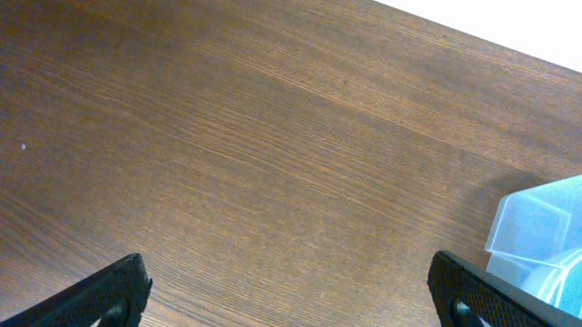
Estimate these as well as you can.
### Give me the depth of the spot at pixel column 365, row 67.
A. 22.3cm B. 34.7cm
B. 34.7cm

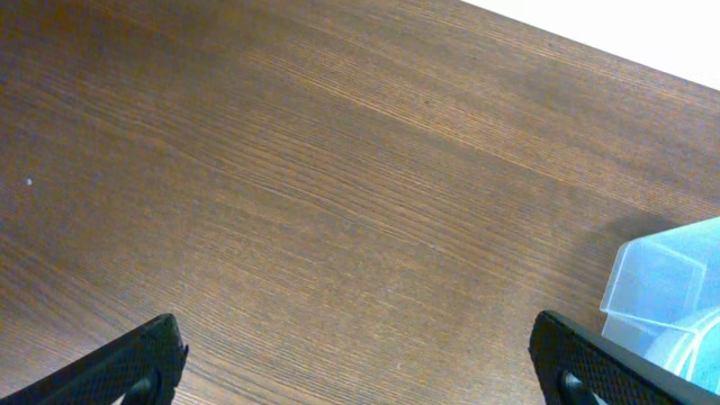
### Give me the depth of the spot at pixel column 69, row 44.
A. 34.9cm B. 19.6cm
A. 34.9cm

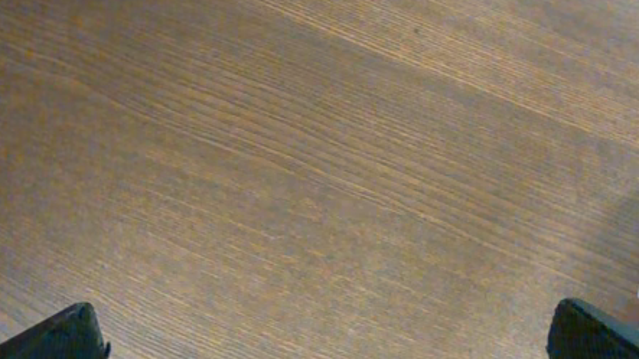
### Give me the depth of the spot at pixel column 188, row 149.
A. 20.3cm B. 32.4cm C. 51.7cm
B. 32.4cm

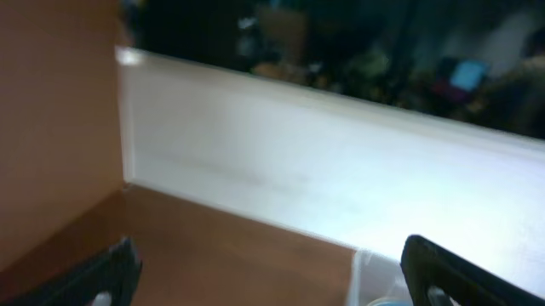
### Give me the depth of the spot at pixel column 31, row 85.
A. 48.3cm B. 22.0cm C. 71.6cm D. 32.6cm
A. 48.3cm

